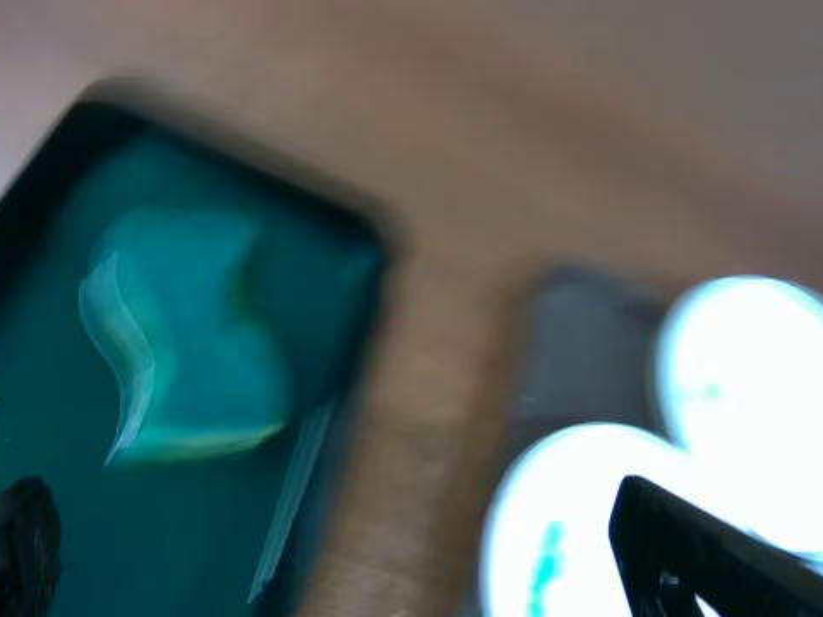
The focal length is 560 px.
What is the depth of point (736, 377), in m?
0.394
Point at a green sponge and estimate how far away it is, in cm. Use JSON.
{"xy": [191, 352], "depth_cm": 28.0}
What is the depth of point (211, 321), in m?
0.289
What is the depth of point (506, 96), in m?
0.439
